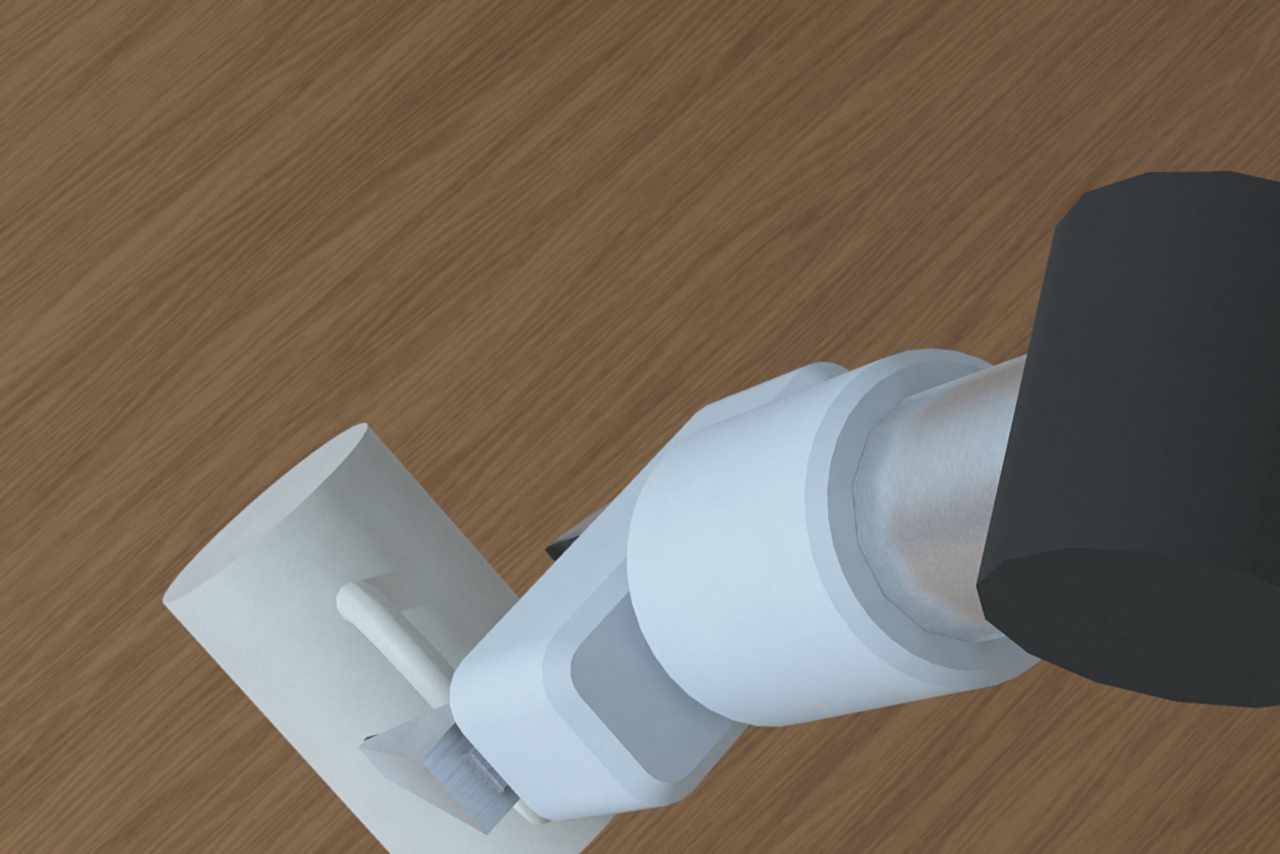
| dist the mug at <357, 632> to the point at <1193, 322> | 31.3 centimetres |
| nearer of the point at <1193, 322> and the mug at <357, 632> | the point at <1193, 322> |
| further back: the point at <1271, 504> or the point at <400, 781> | the point at <400, 781> |
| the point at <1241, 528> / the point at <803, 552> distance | 10.7 centimetres |
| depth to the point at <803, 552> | 52.1 centimetres |
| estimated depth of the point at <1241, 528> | 43.4 centimetres |
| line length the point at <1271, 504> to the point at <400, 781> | 29.4 centimetres |
